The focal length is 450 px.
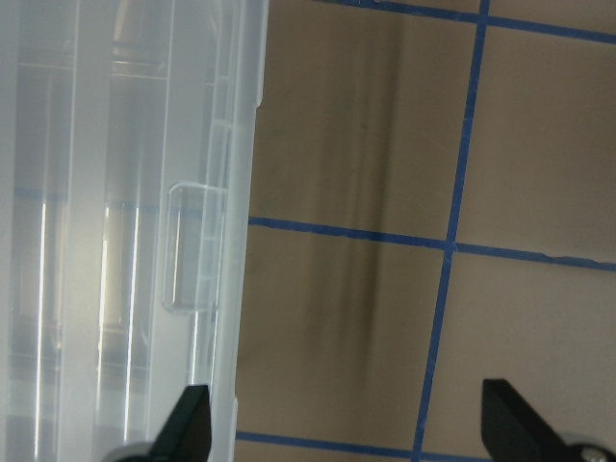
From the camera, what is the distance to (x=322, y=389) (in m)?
0.490

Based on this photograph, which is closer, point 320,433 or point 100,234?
point 100,234

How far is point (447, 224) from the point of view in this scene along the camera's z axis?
1.573 ft

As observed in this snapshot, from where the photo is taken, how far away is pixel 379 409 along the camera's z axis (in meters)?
0.494

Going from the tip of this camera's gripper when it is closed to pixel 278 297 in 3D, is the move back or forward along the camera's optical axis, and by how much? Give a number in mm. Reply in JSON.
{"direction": "forward", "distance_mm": 321}

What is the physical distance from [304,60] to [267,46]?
0.041 metres

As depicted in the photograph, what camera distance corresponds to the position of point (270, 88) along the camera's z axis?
0.464 metres

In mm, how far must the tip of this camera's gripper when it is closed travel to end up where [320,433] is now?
373

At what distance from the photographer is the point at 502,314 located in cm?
48.8

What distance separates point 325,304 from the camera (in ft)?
1.585

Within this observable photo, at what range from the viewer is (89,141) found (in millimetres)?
447

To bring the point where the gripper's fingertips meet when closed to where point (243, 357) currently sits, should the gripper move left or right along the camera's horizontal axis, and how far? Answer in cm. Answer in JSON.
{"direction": "left", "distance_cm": 8.3}

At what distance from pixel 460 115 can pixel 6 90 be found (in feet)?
1.501

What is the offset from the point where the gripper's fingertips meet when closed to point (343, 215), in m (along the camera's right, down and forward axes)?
(0.023, -0.075, 0.316)

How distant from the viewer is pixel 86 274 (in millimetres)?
457

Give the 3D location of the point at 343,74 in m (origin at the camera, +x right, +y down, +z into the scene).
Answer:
(0.034, -0.163, 0.465)

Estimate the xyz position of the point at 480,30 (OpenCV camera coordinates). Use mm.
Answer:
(178, -209, 465)

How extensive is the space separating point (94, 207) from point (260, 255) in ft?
0.570

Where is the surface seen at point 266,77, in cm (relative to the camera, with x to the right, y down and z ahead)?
(-4.5, -15.9, 46.3)

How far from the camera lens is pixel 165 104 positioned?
447mm

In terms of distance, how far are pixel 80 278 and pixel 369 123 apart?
33.8cm

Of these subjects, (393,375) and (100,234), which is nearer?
(100,234)

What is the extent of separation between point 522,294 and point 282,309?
0.261 m

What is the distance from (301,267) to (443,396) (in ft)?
0.697
